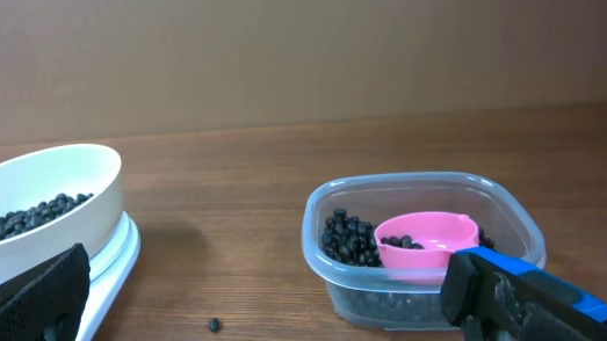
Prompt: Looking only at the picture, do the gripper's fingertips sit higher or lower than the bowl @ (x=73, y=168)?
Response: Lower

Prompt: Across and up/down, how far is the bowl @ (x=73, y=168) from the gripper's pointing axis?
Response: 21.9 cm to the left, then 13.6 cm down

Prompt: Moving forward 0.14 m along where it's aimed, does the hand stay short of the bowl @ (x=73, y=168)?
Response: Yes

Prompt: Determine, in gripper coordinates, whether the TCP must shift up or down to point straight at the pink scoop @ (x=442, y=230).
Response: Down

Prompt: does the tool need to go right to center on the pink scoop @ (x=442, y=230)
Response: Yes

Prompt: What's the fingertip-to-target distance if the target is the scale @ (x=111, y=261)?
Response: 29.6 cm

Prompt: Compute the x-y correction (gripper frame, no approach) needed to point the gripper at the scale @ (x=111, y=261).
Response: 14.7 cm to the left, then 17.7 cm down

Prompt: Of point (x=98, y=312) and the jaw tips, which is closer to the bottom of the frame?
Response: Point (x=98, y=312)

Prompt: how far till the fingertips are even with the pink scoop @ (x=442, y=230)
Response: 17.2 cm

